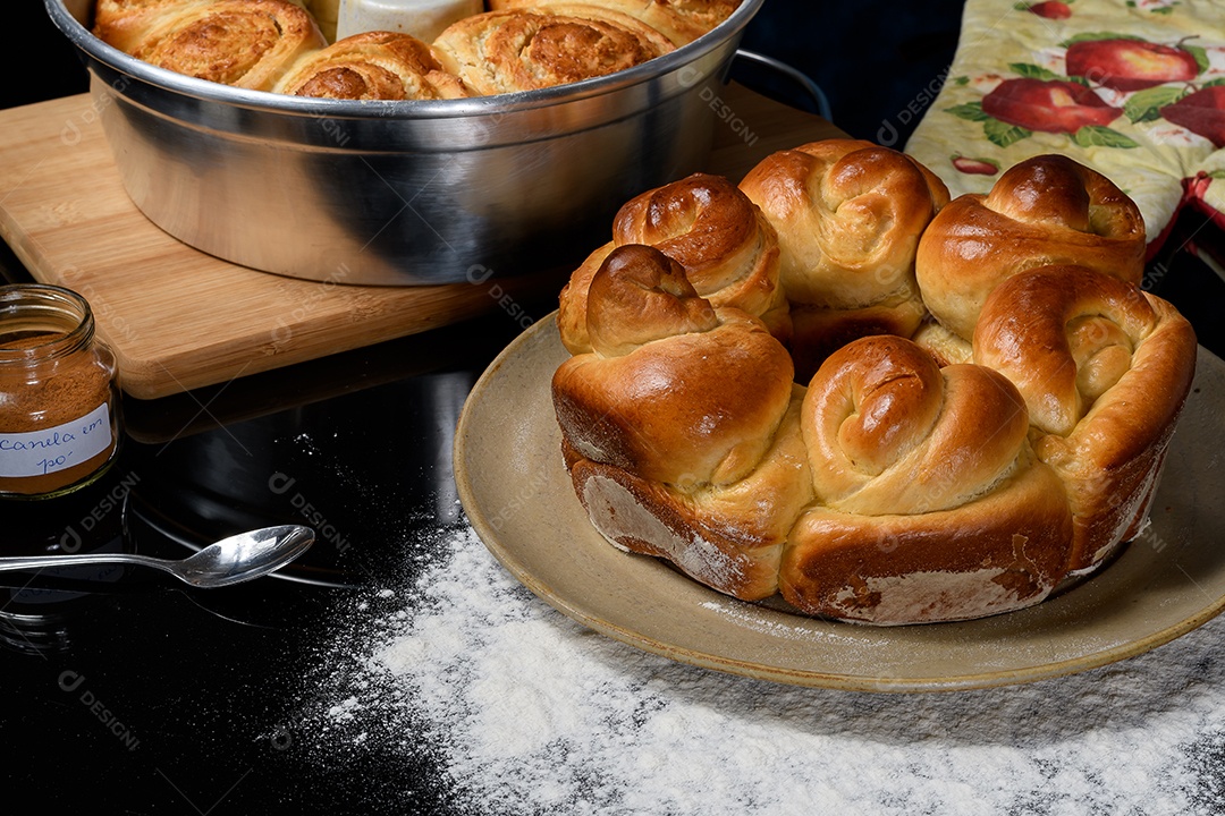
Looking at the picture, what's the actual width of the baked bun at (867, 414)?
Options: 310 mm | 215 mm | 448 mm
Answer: 215 mm
